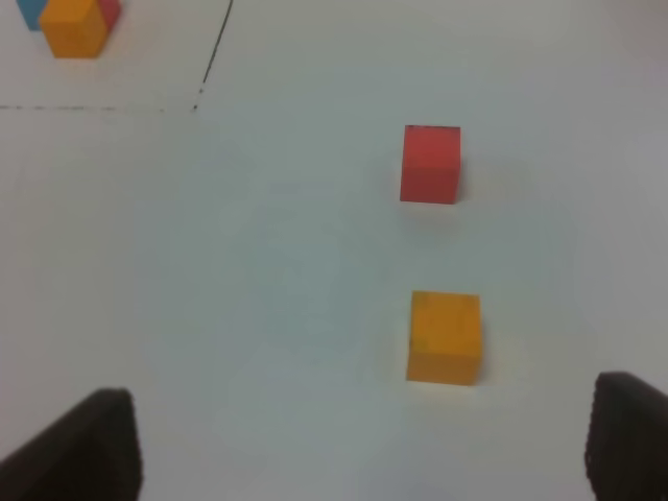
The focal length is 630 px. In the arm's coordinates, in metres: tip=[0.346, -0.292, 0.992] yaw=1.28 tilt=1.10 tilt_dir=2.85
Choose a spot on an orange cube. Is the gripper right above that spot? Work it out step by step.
Orange cube: pixel (446, 336)
Spot straight below the gripper: below the image
Gap right in the image ≈ 0.065 m
Gap up in the image ≈ 0.138 m
Image right, in the arm's axes = (cos(yaw), sin(yaw)) = (cos(1.28), sin(1.28)) = (0.287, 0.958)
Image up, in the arm's axes = (-sin(yaw), cos(yaw)) = (-0.958, 0.287)
Move = gap right · image right + gap up · image up = 0.065 · (0.287, 0.958) + 0.138 · (-0.958, 0.287) = (-0.114, 0.102) m
Goal = tip + move = (0.346, -0.292) + (-0.114, 0.102) = (0.232, -0.190) m
Distance to move = √((-0.114)² + 0.102²) = 0.153 m
Lined up (within 0.02 m)? 0.153 ≥ 0.02, so no
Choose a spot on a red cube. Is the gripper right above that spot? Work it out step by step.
Red cube: pixel (430, 163)
Spot straight below the gripper: below the image
Gap right in the image ≈ 0.072 m
Gap up in the image ≈ 0.273 m
Image right, in the arm's axes = (cos(yaw), sin(yaw)) = (cos(1.28), sin(1.28)) = (0.287, 0.958)
Image up, in the arm's axes = (-sin(yaw), cos(yaw)) = (-0.958, 0.287)
Move = gap right · image right + gap up · image up = 0.072 · (0.287, 0.958) + 0.273 · (-0.958, 0.287) = (-0.241, 0.147) m
Goal = tip + move = (0.346, -0.292) + (-0.241, 0.147) = (0.105, -0.145) m
Distance to move = √((-0.241)² + 0.147²) = 0.282 m
Lined up (within 0.02 m)? 0.282 ≥ 0.02, so no
